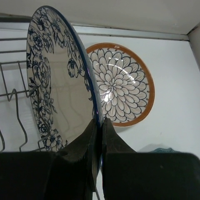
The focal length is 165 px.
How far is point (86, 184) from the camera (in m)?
0.063
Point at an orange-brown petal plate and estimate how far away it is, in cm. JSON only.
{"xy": [120, 89], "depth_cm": 40.7}
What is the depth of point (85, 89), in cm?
15.7
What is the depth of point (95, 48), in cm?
38.1
